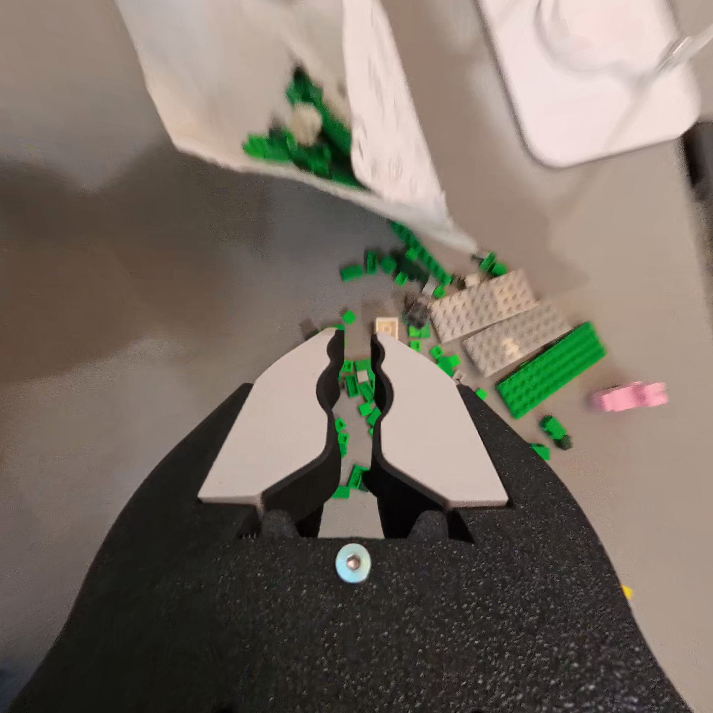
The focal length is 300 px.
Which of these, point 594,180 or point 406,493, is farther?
point 594,180

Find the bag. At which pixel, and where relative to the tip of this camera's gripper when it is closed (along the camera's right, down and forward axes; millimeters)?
(216, 100), offset (-67, -112, -1)

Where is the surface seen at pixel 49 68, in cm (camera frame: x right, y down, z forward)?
(-21.4, -20.1, 20.9)

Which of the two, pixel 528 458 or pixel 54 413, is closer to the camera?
pixel 528 458

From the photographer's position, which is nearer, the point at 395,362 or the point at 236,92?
the point at 395,362

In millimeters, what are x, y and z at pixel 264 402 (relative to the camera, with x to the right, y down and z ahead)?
(-27, 13, 87)

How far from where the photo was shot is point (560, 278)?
0.810ft

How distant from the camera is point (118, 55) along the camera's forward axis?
0.215 meters

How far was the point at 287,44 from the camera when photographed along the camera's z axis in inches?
6.57

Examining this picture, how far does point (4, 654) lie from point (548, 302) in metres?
0.443

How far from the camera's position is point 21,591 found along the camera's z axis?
7.54 inches

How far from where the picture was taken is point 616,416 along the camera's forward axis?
0.807ft

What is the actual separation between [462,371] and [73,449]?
0.275m

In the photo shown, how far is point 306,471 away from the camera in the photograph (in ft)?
0.222

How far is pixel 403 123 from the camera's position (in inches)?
4.30

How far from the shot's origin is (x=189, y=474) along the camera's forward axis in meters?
0.067

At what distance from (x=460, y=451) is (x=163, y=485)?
0.223ft

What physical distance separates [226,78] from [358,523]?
27.5cm
